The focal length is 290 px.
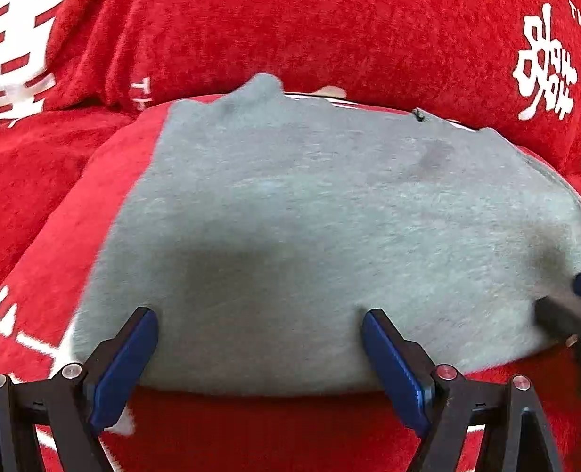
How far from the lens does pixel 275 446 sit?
0.089 m

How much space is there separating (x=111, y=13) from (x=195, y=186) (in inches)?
12.35

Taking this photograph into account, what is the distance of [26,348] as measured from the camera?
0.096 metres

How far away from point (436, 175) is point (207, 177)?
15.0 centimetres

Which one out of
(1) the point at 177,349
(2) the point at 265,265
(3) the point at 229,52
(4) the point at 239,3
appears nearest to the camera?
(1) the point at 177,349

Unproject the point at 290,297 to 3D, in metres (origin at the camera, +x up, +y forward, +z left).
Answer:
(-0.026, 0.119, 0.000)

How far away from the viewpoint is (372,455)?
8.9 centimetres

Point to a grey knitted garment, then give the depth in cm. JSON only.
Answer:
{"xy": [341, 231], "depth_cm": 14.0}

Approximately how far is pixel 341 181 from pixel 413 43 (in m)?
0.243

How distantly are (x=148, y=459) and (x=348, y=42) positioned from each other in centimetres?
37.4

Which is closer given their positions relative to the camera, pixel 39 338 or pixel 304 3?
pixel 39 338

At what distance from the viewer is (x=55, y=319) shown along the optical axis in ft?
0.363

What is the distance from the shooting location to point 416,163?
0.642 ft

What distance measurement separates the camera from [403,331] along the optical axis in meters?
0.117

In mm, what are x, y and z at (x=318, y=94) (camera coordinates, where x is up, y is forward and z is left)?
(176, 334, -39)

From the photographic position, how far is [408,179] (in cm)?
17.4

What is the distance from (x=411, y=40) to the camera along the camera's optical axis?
257mm

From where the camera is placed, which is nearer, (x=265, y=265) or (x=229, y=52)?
(x=265, y=265)
